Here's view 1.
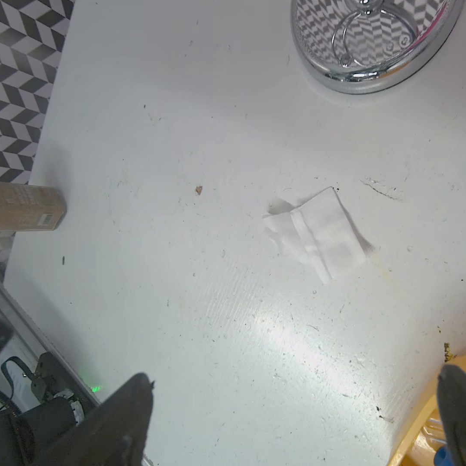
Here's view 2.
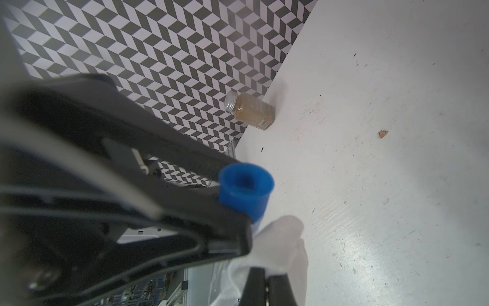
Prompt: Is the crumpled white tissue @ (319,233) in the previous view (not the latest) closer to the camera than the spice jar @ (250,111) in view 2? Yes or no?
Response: Yes

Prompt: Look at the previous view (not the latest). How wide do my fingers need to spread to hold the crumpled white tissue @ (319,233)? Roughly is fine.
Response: Approximately 3 in

